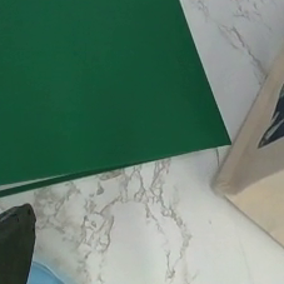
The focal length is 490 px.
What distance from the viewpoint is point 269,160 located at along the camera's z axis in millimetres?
421

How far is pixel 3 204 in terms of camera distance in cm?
40.3

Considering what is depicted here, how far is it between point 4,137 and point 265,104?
0.928 feet

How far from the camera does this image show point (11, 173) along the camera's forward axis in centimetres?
34.5

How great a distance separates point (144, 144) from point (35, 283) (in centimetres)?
13.6

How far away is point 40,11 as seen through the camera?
0.401 meters

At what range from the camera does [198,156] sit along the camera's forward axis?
490 mm

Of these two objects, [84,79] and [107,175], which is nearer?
[84,79]

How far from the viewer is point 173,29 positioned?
0.467 metres

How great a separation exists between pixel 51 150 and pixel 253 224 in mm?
231

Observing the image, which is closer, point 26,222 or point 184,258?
point 26,222

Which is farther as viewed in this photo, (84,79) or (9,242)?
(84,79)

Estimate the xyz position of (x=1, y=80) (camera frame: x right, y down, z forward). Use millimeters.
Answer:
(-101, -44, 364)

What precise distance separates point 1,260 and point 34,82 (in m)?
0.268

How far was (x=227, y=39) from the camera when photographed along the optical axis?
21.91 inches

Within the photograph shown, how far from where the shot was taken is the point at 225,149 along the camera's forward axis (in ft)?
1.663

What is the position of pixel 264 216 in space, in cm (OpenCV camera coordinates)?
(11.8, 7.1, 46.3)
